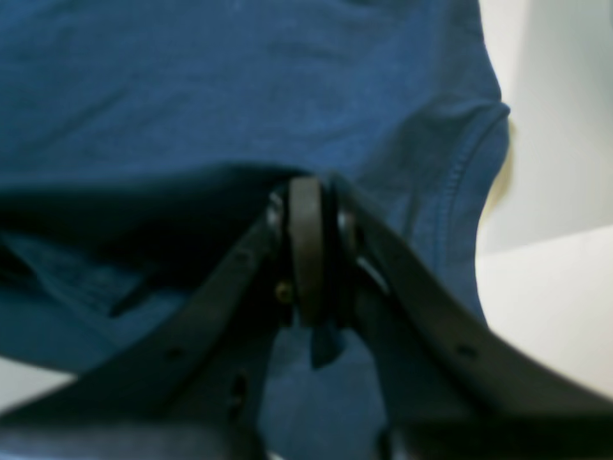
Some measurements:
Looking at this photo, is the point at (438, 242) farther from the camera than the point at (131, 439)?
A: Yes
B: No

A

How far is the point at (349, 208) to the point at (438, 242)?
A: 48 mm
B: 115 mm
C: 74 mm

B

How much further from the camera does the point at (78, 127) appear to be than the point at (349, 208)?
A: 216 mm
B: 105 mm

B

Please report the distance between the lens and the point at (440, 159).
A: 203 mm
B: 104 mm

A

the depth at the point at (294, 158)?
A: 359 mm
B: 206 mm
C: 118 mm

B

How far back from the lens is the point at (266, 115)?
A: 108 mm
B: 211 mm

B

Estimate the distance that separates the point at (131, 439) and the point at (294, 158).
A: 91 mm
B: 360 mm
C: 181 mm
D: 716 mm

C

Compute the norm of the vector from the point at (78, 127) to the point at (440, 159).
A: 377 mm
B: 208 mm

B

